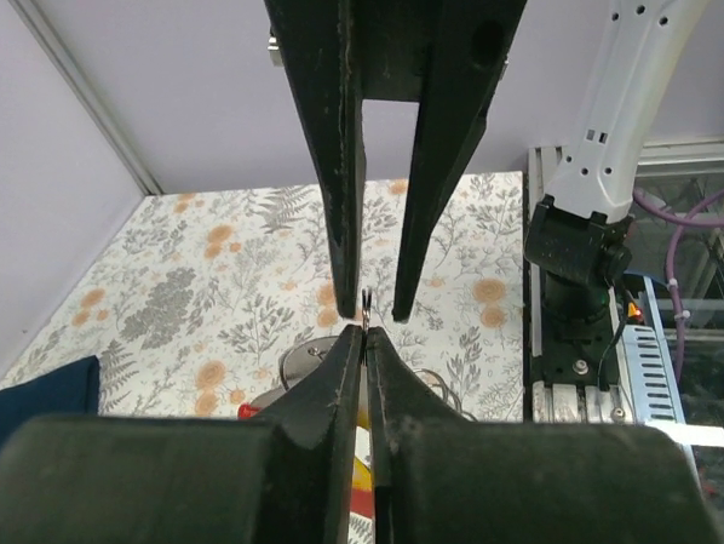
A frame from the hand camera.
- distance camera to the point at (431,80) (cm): 10.7
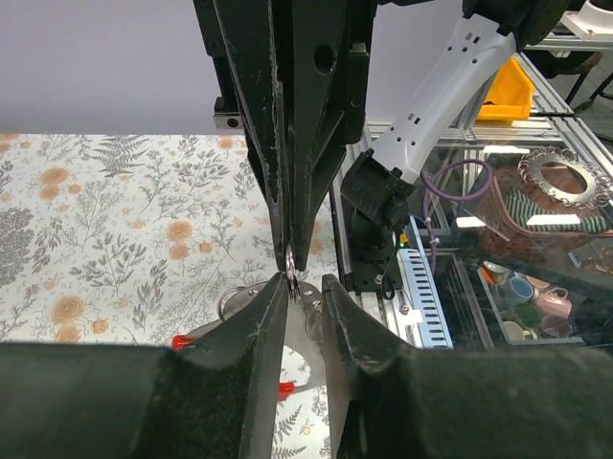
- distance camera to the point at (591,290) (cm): 55.3
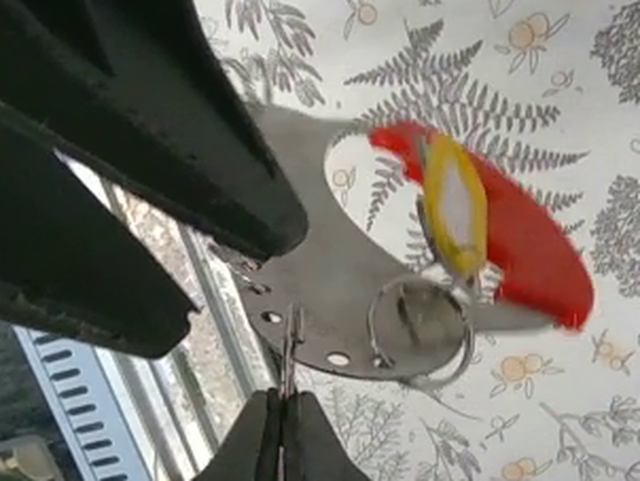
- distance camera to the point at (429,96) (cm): 37.4
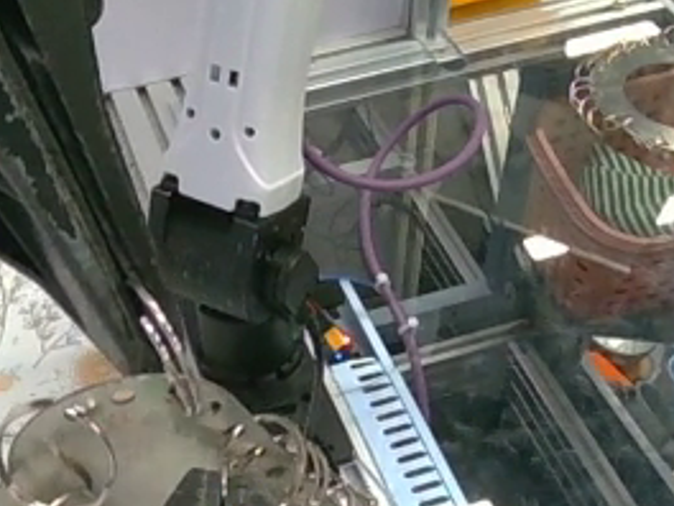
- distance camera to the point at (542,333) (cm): 66.3
